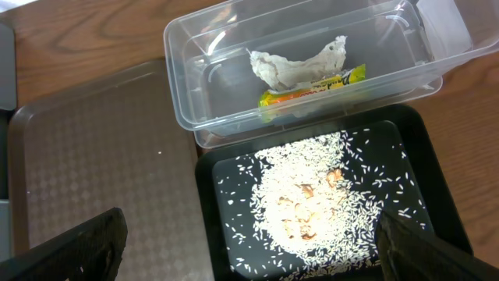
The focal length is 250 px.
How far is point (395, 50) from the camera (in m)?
0.34
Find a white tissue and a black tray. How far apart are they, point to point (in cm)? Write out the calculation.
White tissue: pixel (281, 72), depth ≈ 33.0 cm
Black tray: pixel (399, 117), depth ≈ 30.8 cm
Gap in the image plane ≈ 15.4 cm
Depth gap = 33.0 - 30.8 = 2.2 cm
Distance = sqrt(gap in the image plane^2 + depth gap^2) = sqrt(15.4^2 + 2.2^2) = 15.6 cm
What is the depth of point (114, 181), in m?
0.37
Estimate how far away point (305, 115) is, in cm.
31.9
